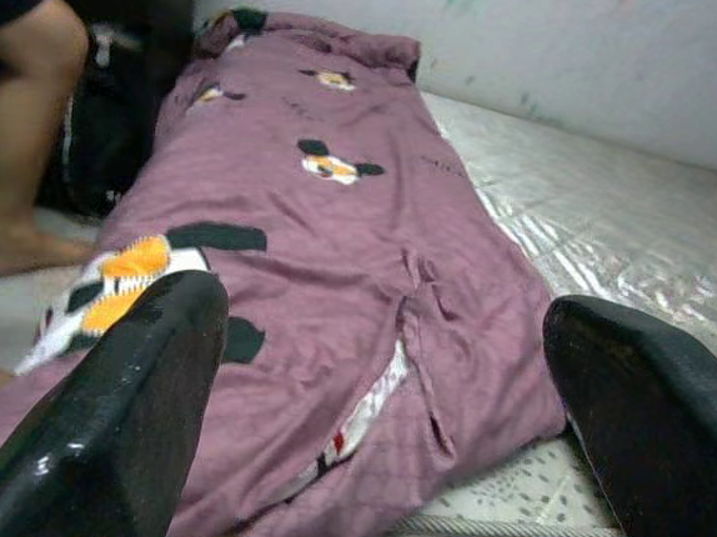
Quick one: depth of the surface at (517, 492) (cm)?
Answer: roughly 38.0 cm
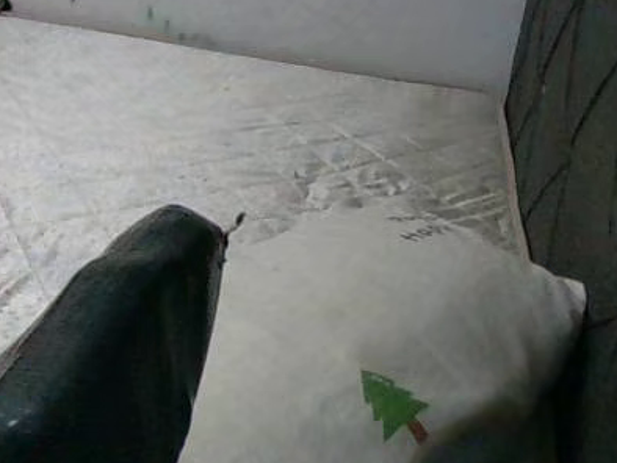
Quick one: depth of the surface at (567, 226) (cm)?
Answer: roughly 66.0 cm
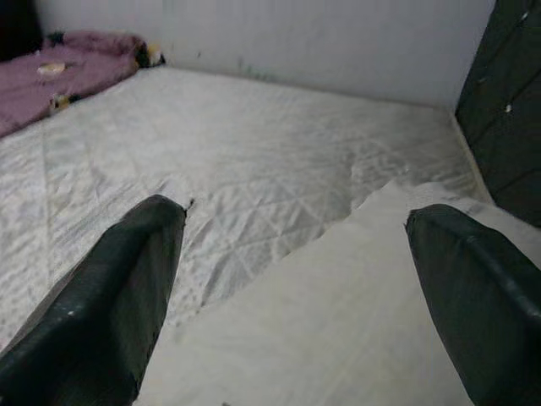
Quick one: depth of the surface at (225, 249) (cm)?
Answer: roughly 62.4 cm
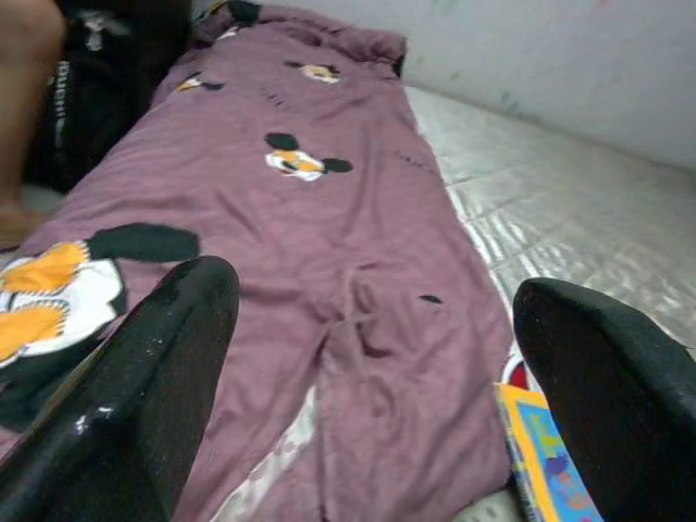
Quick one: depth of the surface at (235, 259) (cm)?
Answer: roughly 42.0 cm
